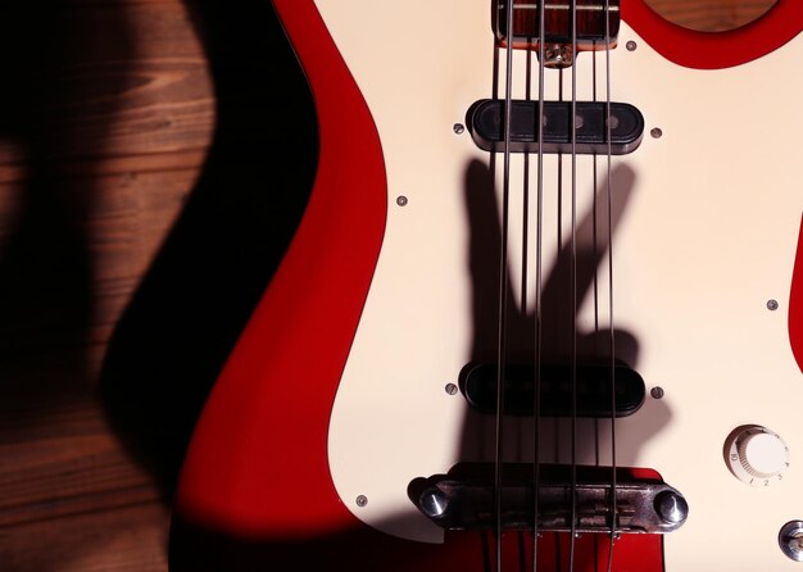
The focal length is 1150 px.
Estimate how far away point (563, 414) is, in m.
0.492
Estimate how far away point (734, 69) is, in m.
0.517
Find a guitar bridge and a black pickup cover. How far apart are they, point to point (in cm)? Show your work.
Guitar bridge: pixel (552, 503), depth ≈ 48.0 cm
Black pickup cover: pixel (554, 390), depth ≈ 49.3 cm
Difference in the image plane ≈ 4.6 cm
Depth difference = 49.3 − 48.0 = 1.3 cm
Distance = √(difference in the image plane² + depth difference²) = √(4.6² + 1.3²) = 4.8 cm
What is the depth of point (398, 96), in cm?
51.5
